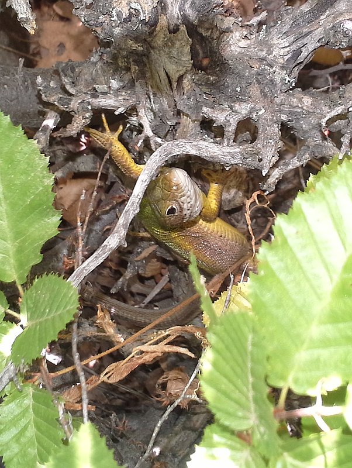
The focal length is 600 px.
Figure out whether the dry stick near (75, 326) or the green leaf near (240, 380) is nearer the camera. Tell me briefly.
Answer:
The green leaf is nearer the lens.
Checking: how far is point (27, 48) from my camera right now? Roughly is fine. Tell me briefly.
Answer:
447 millimeters from the camera.
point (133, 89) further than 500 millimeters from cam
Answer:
No
